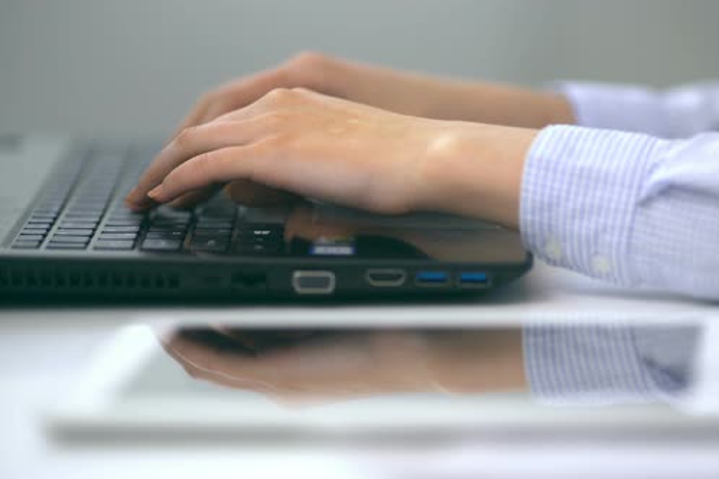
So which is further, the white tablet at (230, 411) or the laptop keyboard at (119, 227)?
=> the laptop keyboard
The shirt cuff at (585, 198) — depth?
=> 68.1 cm
